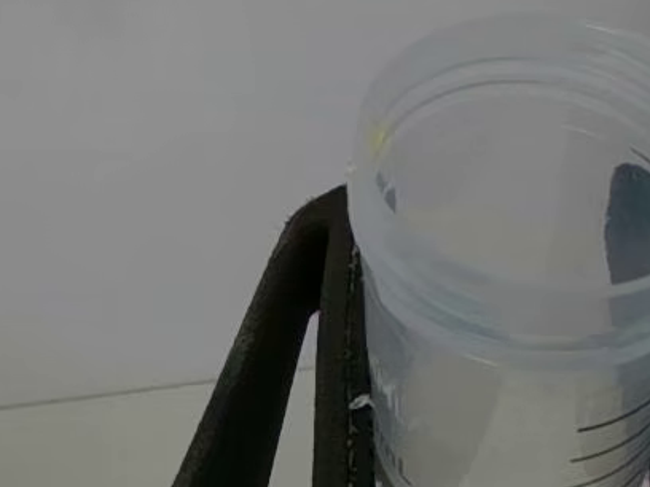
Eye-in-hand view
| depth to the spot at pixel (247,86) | 11.5 in |
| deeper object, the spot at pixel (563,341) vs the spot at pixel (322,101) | the spot at pixel (322,101) |
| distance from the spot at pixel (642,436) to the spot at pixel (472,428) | 1.0 in |
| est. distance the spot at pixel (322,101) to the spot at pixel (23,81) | 3.2 in |
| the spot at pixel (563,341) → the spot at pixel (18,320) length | 10.9 in |
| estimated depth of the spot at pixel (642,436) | 5.4 in |
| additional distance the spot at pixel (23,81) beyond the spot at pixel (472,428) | 5.9 in |
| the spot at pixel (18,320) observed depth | 14.3 in |
